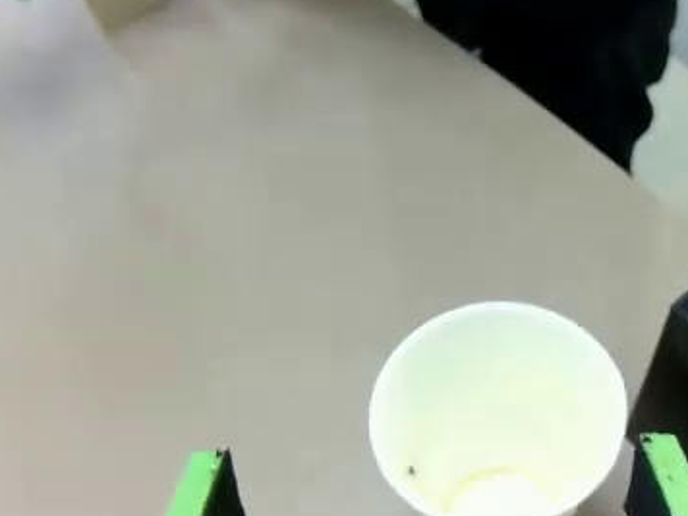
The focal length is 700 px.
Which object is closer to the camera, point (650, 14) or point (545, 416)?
point (545, 416)

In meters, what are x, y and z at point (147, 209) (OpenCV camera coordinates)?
(-0.161, -0.040, 0.562)

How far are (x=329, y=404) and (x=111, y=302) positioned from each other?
194 millimetres

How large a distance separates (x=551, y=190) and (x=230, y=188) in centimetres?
24.8

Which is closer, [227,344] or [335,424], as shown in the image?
[335,424]

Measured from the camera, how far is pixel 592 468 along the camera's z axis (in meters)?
0.26

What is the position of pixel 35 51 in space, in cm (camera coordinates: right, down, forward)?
(-37.0, -24.7, 76.4)

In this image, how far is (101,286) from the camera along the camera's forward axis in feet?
1.72

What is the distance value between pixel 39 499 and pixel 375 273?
0.913 feet

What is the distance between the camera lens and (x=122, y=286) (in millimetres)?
519

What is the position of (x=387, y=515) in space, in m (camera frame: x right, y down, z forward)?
(0.023, 0.145, 0.380)

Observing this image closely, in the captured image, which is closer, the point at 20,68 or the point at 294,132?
the point at 294,132

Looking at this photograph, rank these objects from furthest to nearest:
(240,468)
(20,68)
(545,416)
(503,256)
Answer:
(20,68)
(503,256)
(240,468)
(545,416)

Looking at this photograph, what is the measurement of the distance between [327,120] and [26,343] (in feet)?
0.99

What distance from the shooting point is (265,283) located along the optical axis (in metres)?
0.49

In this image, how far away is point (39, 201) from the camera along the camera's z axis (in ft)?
1.96

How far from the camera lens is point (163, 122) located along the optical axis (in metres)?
0.62

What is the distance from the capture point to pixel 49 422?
0.46 metres

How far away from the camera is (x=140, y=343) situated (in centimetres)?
48.4

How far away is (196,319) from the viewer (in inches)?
19.18

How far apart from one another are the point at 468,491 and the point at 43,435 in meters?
0.30

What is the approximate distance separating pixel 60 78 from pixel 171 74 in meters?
0.15

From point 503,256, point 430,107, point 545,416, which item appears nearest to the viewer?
point 545,416
